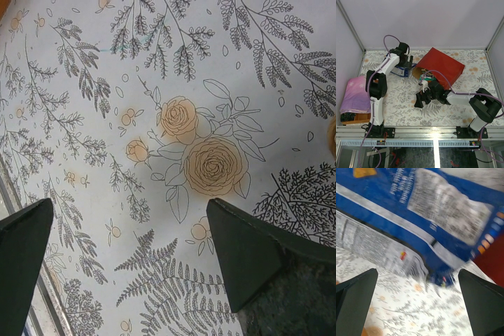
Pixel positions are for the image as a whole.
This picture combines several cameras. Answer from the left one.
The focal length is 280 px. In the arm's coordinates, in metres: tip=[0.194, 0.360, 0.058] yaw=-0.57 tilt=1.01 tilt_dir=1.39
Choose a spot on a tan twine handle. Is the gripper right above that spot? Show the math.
Tan twine handle: pixel (332, 140)
Spot straight below the gripper: (168, 199)
Error right in the picture ≈ 0.093 m
Error up in the picture ≈ 0.032 m
Picture right, in the arm's axes = (cos(yaw), sin(yaw)) = (cos(-0.57), sin(-0.57)) = (0.842, -0.540)
Picture up, in the arm's axes = (-sin(yaw), cos(yaw)) = (0.540, 0.842)
Move = error right · picture right + error up · picture up = 0.093 · (0.842, -0.540) + 0.032 · (0.540, 0.842) = (0.096, -0.023) m
Target = tip + move = (0.194, 0.360) + (0.096, -0.023) = (0.290, 0.337) m
Distance to move = √(0.096² + (-0.023)²) = 0.099 m
Lined up (within 0.02 m)? 0.099 ≥ 0.02, so no
